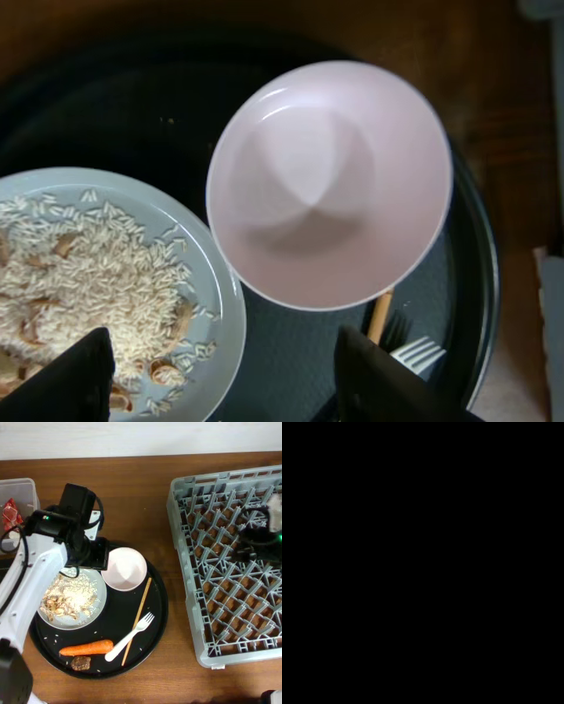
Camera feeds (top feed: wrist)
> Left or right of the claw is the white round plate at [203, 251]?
left
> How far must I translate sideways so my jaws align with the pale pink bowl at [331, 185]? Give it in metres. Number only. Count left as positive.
-0.063
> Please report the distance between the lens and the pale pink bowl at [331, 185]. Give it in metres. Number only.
0.227
